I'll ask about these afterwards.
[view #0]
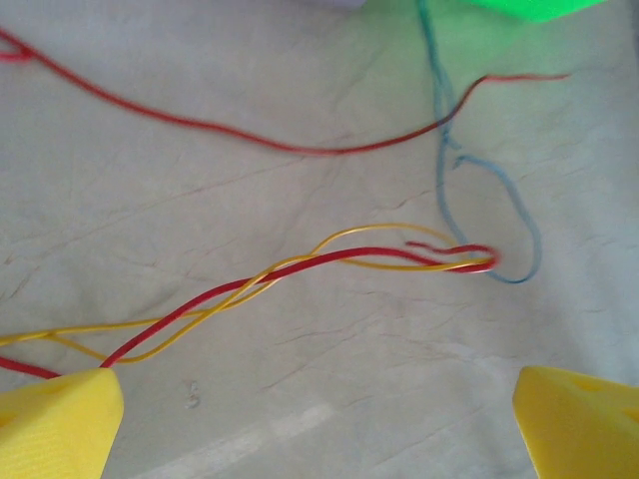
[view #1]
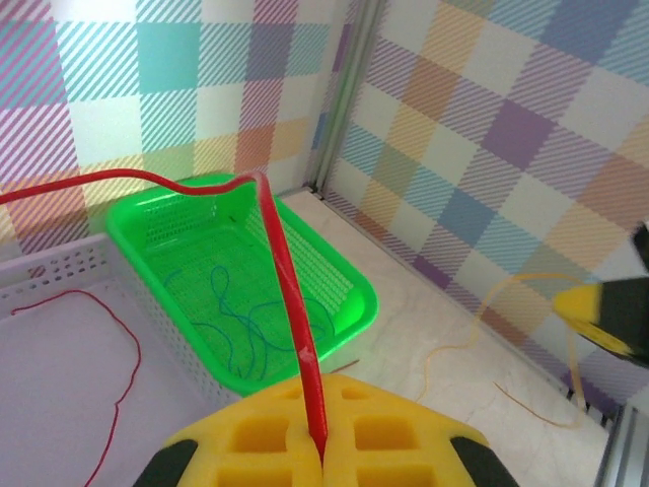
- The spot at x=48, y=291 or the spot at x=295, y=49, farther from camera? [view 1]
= spot at x=295, y=49
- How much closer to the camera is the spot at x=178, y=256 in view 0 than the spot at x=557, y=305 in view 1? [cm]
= 17.1
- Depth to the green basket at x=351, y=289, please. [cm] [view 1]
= 59.9
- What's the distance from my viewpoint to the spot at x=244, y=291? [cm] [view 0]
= 18.6
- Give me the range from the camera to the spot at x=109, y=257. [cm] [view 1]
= 56.9
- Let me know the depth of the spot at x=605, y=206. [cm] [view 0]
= 39.1
